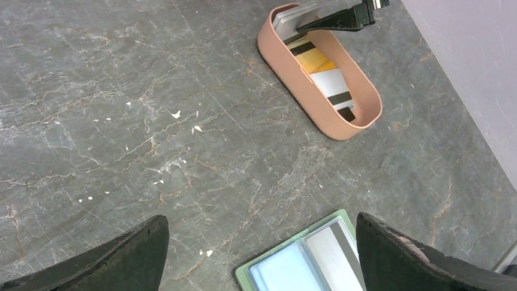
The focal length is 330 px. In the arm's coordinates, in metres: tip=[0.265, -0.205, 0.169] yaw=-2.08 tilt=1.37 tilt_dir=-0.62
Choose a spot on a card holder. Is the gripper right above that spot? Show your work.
Card holder: at (340, 129)
Spot straight below the gripper: (179, 277)
Gap right in the picture ≈ 0.172 m
Gap up in the picture ≈ 0.185 m
Picture right, in the arm's axes = (cos(yaw), sin(yaw)) = (cos(-2.08), sin(-2.08)) = (-0.487, -0.873)
Picture up, in the arm's axes = (-sin(yaw), cos(yaw)) = (0.873, -0.487)
Move = gap right × picture right + gap up × picture up = 0.172 × (-0.487, -0.873) + 0.185 × (0.873, -0.487) = (0.078, -0.240) m
Target = tip + move = (0.265, -0.205) + (0.078, -0.240) = (0.343, -0.445) m
Distance to move = √(0.078² + (-0.240)²) = 0.252 m
Lined up (within 0.02 m)? 0.252 ≥ 0.02, so no
